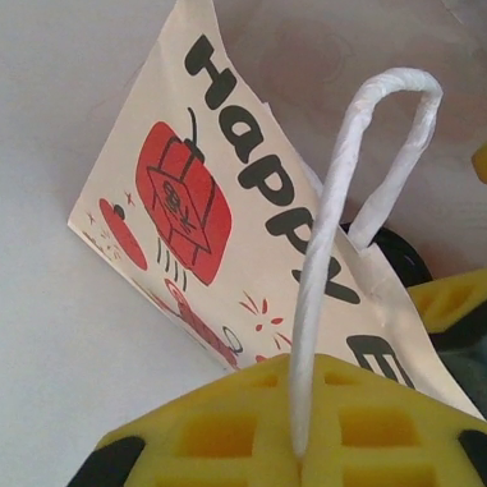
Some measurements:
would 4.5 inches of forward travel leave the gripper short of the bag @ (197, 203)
no

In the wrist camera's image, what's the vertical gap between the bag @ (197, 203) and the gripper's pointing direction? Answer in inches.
up 0.4 inches

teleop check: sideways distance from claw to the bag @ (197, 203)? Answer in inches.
left 1.1 inches

